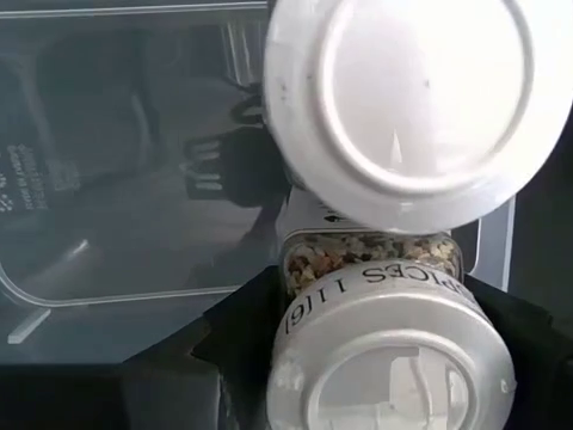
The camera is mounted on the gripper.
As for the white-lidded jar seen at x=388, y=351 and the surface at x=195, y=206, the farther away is the surface at x=195, y=206.
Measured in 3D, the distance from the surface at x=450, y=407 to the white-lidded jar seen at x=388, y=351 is 1.6 centimetres.
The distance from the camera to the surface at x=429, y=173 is 5.8 centimetres.
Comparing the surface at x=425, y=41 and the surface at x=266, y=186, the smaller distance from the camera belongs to the surface at x=425, y=41.
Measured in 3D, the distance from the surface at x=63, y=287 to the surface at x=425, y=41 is 19.8 centimetres.
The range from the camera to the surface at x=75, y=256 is 19.1 centimetres.
